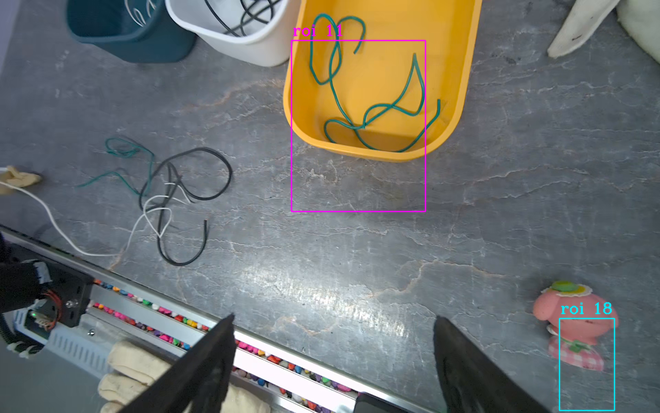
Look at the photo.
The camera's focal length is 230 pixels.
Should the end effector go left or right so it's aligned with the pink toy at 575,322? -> Right
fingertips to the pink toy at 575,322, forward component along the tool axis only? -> 6.2 centimeters
